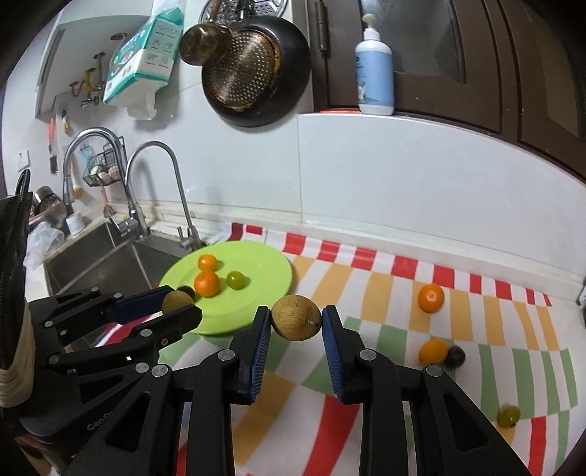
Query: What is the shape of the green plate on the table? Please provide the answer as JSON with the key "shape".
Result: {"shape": "round"}
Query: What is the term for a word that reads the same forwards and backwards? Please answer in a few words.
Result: A palindrome.
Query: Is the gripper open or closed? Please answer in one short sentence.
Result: The gripper is open.
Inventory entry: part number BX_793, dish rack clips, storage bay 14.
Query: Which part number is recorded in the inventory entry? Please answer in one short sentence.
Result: The recorded part number is BX_793.
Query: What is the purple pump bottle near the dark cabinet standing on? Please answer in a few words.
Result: The bottle is blue, on a white ledge.
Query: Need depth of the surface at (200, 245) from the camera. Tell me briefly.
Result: Approximately 0.475 m.
